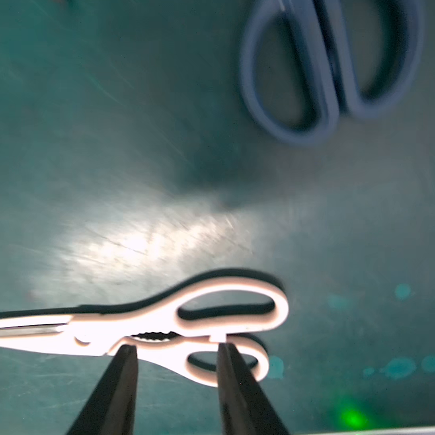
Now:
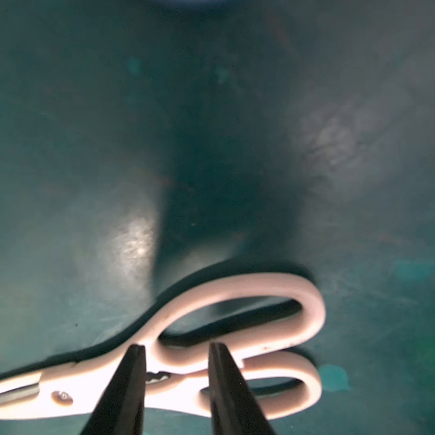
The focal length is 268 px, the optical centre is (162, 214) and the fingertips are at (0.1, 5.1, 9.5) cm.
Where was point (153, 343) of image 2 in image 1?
[173, 311]
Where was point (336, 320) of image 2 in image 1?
[288, 324]
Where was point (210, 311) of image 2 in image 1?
[217, 298]
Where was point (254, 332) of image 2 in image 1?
[237, 316]
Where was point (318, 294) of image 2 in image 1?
[285, 301]
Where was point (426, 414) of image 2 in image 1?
[322, 408]
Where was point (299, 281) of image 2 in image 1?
[276, 290]
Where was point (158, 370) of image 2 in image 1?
[169, 331]
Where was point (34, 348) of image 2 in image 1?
[67, 296]
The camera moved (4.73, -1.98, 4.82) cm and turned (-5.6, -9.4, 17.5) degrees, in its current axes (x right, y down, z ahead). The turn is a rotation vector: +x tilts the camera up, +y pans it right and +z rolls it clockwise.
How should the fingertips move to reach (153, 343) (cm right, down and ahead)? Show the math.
Match in image 1: (173, 311)
Lens distortion: small
Corrected for the turn = (173, 311) rotated by (5.6, 9.4, -17.5) degrees = (241, 271)
Shift in x = 241 - 153 = 88 px
Pixels from centre = 241 - 162 = 79 px
Depth = (focal length * move right - pixels from centre * move ahead) / shift = (268 * 4.73 - 79 * 4.82) / 88 = (1267.64 - 380.78) / 88 = 886.86 / 88 = 10.1 cm
Right of the camera ≈ -0.3 cm
Down from the camera ≈ 4.5 cm
Offset = (right, down, depth) - fingertips = (-0.3, 4.5, 10.1) - (0.1, 5.1, 9.5) = (-0.4, -0.6, 0.6) cm
Is that point where the fingertips would close? maybe
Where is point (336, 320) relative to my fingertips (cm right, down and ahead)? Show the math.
Match in image 1: (288, 324)
Lens distortion: small
Corrected for the turn = (288, 324) rotated by (5.6, 9.4, -17.5) degrees = (368, 252)
Shift in y = 252 - 320 = -68 px
Pixels from centre = 252 - 214 = 38 px
Depth = (focal length * move down - pixels from centre * move ahead) / shift = (268 * (-1.98) - 38 * 4.82) / (-68) = (-530.64 - 183.16) / (-68) = -713.8 / (-68) = 10.5 cm
Right of the camera ≈ 6.8 cm
Down from the camera ≈ 3.9 cm
Offset = (right, down, depth) - fingertips = (6.8, 3.9, 10.5) - (0.1, 5.1, 9.5) = (6.7, -1.2, 1.0) cm
Is that point where the fingertips would close? no
